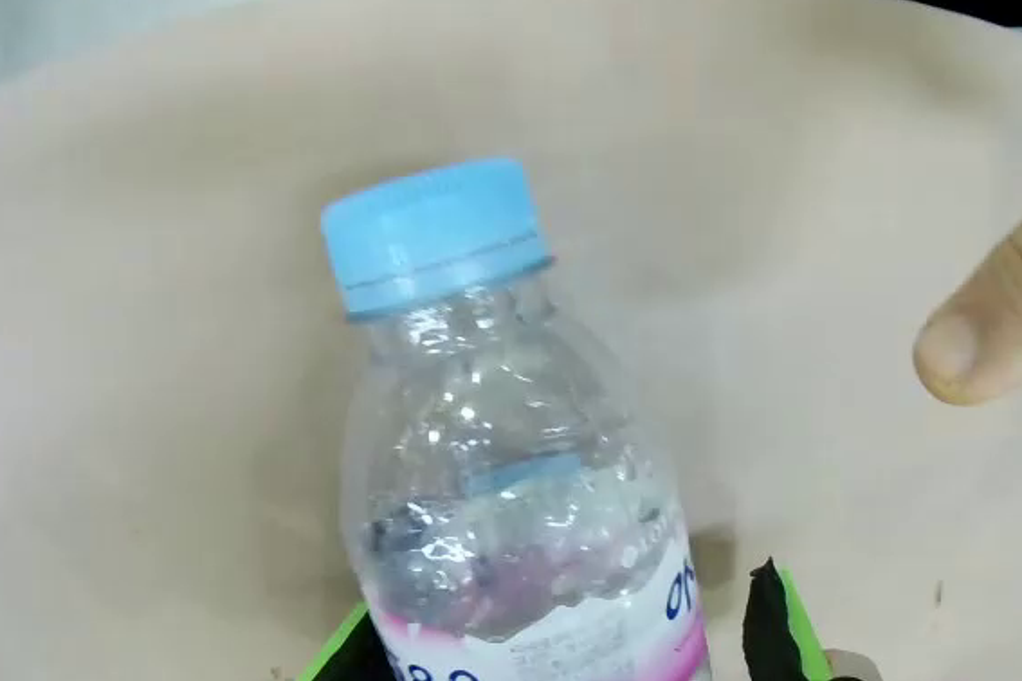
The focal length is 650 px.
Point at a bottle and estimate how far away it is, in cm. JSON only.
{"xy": [516, 534], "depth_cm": 9.4}
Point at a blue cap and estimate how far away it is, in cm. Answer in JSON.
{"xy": [420, 236], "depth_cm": 8.8}
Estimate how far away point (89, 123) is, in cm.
10.1
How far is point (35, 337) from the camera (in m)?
0.111
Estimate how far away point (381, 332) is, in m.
0.096
